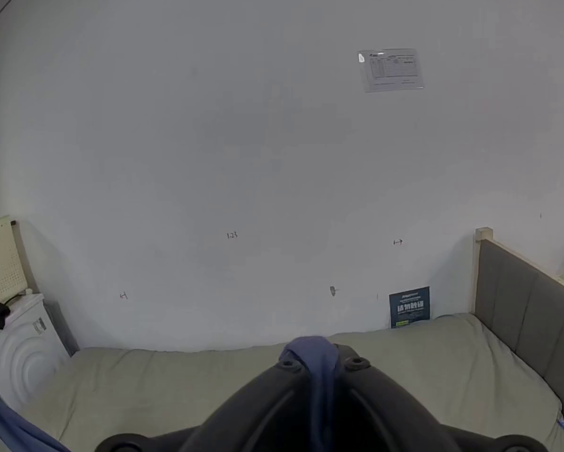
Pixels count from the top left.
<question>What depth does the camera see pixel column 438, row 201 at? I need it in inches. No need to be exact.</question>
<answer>The depth of pixel column 438, row 201 is 35 inches.</answer>
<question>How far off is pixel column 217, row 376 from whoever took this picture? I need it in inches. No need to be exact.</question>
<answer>Seen from the camera, pixel column 217, row 376 lies at a depth of 35 inches.</answer>
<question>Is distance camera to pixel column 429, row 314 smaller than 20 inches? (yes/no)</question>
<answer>No.</answer>
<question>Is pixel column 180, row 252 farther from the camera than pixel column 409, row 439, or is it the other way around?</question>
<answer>Out of pixel column 180, row 252 and pixel column 409, row 439, the one further from the camera is pixel column 180, row 252.</answer>
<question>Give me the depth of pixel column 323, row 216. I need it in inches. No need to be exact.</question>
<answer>Measured from the camera, pixel column 323, row 216 is 38 inches away.</answer>
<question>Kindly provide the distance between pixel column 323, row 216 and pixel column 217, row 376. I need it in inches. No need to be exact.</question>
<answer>Pixel column 217, row 376 lies at a distance from pixel column 323, row 216 of about 28 inches.</answer>
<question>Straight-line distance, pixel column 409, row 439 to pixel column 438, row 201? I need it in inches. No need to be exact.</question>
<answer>A straight line from pixel column 409, row 439 to pixel column 438, row 201 would be 40 inches long.</answer>
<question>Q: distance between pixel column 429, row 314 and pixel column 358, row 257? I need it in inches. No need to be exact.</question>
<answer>The estimated distance from pixel column 358, row 257 to pixel column 429, row 314 is 17 inches.</answer>
